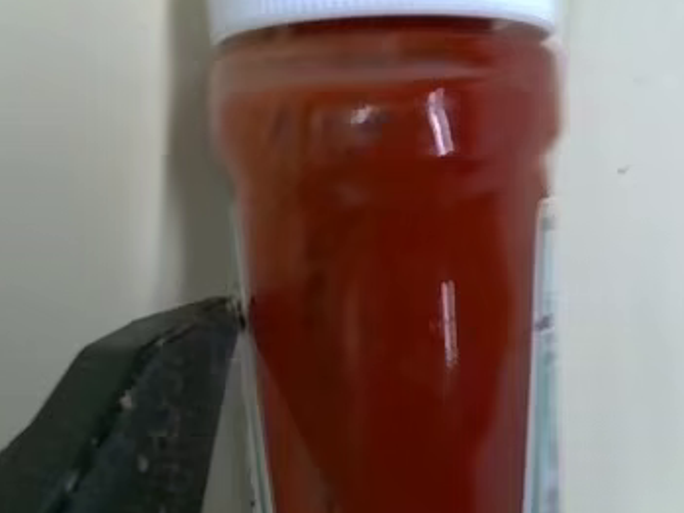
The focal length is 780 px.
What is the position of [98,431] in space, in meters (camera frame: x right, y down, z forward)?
(-0.020, 0.015, 0.067)

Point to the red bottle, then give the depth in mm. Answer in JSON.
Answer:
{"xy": [385, 367], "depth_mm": 86}

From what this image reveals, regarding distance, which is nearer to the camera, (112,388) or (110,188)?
(112,388)

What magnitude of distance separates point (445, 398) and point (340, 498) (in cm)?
1.7

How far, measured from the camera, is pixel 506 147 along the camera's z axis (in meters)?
0.09

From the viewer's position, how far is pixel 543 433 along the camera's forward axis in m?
0.10

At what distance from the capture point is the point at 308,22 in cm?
8.8

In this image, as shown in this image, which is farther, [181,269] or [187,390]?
[181,269]

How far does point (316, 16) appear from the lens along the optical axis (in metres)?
0.09

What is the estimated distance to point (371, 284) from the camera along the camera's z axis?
0.09 meters

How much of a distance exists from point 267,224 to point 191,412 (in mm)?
22

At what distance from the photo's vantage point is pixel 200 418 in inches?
3.45

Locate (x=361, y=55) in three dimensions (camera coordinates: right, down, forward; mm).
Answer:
(2, -23, 87)

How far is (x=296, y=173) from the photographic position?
0.09 metres

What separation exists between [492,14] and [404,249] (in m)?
0.03

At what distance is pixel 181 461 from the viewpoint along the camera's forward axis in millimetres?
82
